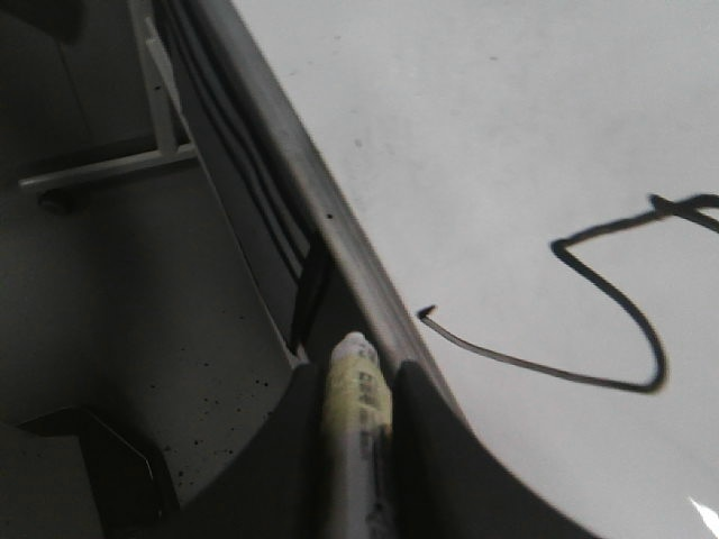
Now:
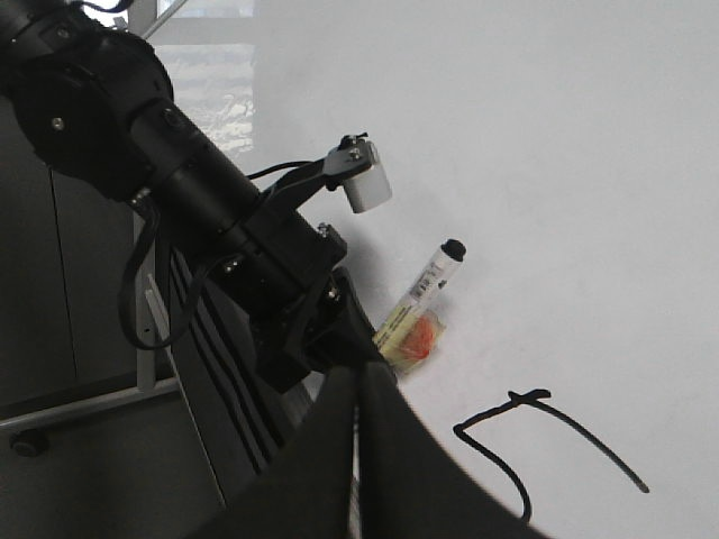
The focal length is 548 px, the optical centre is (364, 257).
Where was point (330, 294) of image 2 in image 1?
moved
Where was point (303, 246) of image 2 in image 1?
moved
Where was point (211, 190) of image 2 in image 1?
moved
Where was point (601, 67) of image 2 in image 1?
out of view
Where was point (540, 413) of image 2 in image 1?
[704, 233]
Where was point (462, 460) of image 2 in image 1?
[561, 290]
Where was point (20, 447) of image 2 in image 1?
[48, 206]
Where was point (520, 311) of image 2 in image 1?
[696, 65]
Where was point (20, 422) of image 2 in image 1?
[41, 182]
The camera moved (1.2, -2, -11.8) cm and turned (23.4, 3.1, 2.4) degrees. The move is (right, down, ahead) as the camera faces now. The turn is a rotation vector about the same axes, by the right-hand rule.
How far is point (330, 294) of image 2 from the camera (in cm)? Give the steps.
Match in image 1: it moved, so can't triangulate
Depth by eye ≈ 30.3 cm
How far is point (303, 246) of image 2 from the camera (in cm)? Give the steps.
Match in image 1: it moved, so can't triangulate
Depth by eye ≈ 30.1 cm
